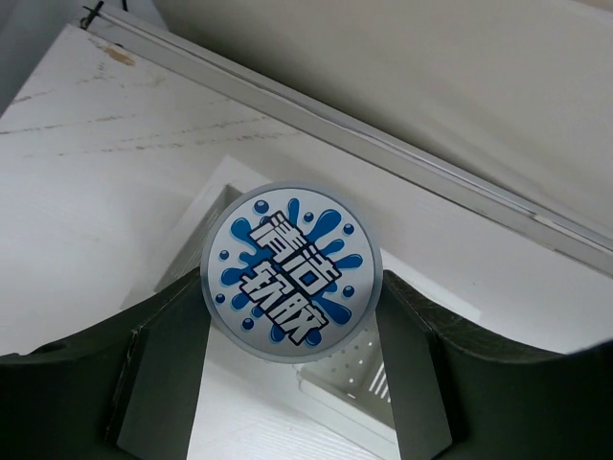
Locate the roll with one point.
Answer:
(291,284)

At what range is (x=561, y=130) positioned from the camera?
11.87 inches

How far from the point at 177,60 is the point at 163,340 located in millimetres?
370

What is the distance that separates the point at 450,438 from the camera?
2.88 inches

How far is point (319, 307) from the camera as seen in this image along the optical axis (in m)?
0.13

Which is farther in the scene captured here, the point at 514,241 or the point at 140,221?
the point at 514,241

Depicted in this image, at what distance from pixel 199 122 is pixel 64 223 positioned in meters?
0.15

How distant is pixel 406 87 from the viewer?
343mm

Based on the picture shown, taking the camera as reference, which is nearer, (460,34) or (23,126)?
(460,34)

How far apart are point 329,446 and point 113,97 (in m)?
0.38

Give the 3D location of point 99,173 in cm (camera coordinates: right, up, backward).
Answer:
(-19.2, 5.6, -34.0)

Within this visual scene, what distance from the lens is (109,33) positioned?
15.03 inches

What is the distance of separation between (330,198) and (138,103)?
308 mm

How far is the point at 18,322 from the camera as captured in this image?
0.31 m

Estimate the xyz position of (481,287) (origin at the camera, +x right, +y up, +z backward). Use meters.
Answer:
(0.176, -0.053, -0.381)

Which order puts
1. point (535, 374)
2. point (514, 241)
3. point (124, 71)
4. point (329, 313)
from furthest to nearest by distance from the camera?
1. point (514, 241)
2. point (124, 71)
3. point (329, 313)
4. point (535, 374)

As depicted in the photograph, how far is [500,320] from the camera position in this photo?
0.38 meters

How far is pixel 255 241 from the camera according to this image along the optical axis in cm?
13.0
